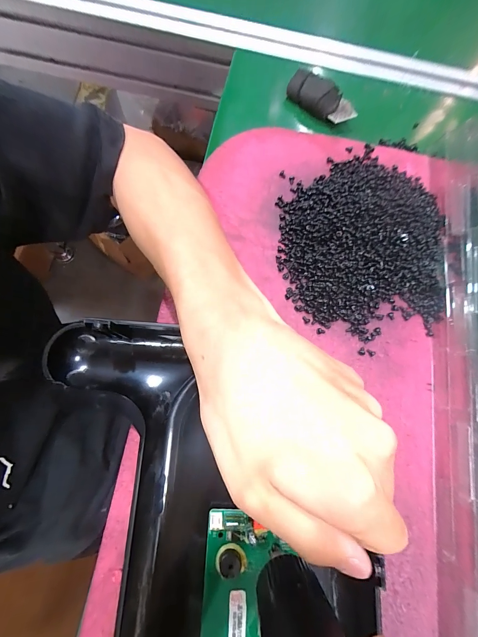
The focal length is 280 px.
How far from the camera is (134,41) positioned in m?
0.320

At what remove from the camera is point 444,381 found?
222 mm

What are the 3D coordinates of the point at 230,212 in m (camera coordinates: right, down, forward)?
(-0.007, -0.091, 0.243)

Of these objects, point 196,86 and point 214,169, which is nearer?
point 214,169

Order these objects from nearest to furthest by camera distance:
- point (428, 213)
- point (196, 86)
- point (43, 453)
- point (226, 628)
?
point (226, 628)
point (428, 213)
point (43, 453)
point (196, 86)

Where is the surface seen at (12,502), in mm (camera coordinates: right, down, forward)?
(-229, 186, 285)

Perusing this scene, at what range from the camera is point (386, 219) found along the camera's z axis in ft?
0.746

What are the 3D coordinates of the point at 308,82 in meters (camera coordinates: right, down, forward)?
(0.065, -0.224, 0.267)

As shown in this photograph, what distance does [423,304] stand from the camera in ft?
0.770

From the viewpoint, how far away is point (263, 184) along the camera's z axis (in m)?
0.252

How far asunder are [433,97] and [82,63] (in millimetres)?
417

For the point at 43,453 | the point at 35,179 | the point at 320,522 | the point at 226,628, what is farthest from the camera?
the point at 43,453

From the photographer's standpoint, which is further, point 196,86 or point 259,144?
point 196,86

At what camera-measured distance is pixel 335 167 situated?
0.256 meters

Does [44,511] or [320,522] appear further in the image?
[44,511]

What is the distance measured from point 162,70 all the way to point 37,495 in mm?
520

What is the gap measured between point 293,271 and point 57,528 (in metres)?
0.397

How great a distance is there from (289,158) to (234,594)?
1.081ft

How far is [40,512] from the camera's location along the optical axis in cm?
31.6

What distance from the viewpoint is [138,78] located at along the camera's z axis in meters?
0.363

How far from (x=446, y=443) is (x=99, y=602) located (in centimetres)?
26.0

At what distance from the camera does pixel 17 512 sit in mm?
308

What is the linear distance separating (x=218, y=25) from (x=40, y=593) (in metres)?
0.852
